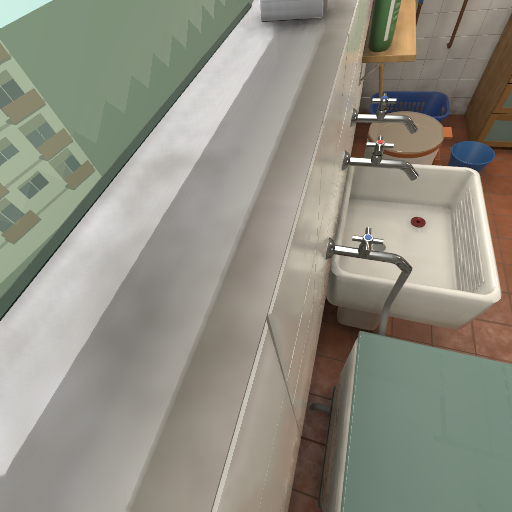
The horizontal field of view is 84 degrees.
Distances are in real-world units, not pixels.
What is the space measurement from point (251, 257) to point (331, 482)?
2.982 ft

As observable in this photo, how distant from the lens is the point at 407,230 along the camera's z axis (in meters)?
1.15

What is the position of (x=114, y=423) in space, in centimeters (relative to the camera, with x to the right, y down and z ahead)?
(-5.3, 6.3, 10.6)

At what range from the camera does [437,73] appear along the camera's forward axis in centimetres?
233.3

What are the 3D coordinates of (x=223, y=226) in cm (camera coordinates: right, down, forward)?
(-1.8, -1.6, 15.4)

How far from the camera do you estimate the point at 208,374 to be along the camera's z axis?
0.11 metres

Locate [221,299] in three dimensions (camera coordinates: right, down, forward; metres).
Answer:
(-0.016, 0.020, 0.129)

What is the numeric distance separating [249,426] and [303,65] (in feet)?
0.91

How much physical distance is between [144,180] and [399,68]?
296.8 centimetres

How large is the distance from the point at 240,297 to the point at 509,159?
2.90 m

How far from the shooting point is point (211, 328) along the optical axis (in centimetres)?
12.2

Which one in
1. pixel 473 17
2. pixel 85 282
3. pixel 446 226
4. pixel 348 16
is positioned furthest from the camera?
pixel 473 17

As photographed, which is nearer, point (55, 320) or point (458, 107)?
point (55, 320)

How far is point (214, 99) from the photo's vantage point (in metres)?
0.24

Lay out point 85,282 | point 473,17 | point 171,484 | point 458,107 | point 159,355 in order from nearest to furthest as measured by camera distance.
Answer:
1. point 171,484
2. point 159,355
3. point 85,282
4. point 473,17
5. point 458,107

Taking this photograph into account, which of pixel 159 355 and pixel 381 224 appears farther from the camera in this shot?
pixel 381 224

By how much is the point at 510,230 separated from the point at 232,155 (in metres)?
2.31

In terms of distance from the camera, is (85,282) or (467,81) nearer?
(85,282)

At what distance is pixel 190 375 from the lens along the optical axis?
0.368 ft

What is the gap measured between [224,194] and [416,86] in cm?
304.6

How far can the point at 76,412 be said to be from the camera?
0.362ft

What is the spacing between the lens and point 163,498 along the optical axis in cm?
9.1

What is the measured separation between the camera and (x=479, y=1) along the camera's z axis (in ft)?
6.35
